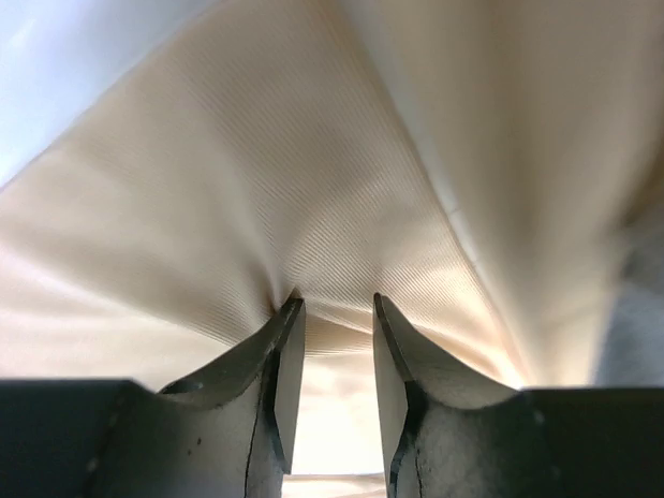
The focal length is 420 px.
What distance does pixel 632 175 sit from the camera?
0.377 ft

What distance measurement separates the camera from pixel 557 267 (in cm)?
14.0

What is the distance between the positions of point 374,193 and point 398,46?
4.0 cm

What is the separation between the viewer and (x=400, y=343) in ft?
0.314

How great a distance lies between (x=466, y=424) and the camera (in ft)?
0.144

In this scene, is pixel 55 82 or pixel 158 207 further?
pixel 158 207

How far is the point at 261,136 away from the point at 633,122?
94 millimetres

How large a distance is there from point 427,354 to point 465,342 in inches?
3.51

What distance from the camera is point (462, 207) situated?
4.81 inches

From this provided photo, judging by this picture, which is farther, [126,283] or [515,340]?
[515,340]

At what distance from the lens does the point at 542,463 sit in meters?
0.030

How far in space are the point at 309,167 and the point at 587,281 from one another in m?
0.106

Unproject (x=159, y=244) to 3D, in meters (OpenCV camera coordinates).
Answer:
(-0.050, -0.001, 0.123)

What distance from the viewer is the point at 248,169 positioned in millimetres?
106

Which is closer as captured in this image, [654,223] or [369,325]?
[654,223]

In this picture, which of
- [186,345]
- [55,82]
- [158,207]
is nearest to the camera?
[55,82]

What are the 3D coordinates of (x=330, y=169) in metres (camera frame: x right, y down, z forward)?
(0.000, -0.021, 0.108)

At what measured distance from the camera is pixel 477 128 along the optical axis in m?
0.104

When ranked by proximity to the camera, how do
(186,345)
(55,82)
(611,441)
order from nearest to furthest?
(611,441), (55,82), (186,345)

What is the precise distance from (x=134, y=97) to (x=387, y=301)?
0.087 m

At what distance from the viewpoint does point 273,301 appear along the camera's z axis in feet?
0.472

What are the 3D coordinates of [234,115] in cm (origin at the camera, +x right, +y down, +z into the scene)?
(-2.2, -3.0, 9.5)
